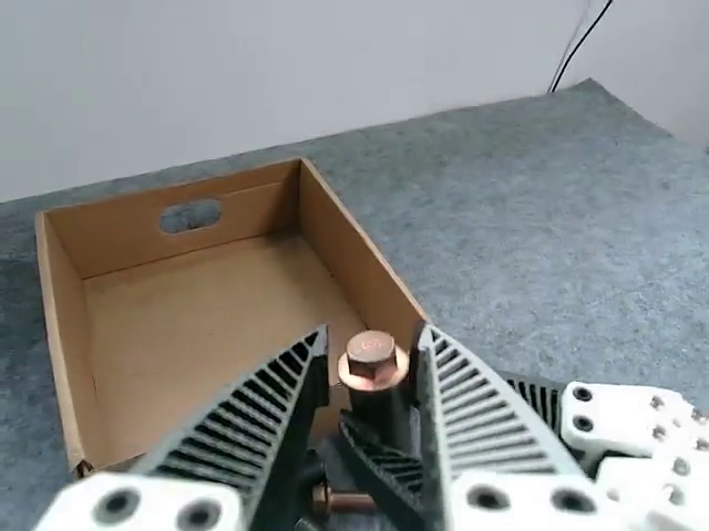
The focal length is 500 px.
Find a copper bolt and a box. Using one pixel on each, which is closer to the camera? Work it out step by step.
Copper bolt: at (328, 502), depth ≈ 25.6 cm
Box: at (166, 304), depth ≈ 35.8 cm
Compare the depths: 25.6 < 35.8
Answer: copper bolt
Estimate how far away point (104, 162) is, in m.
0.457
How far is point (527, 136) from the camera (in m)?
0.600
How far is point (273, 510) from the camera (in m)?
0.085
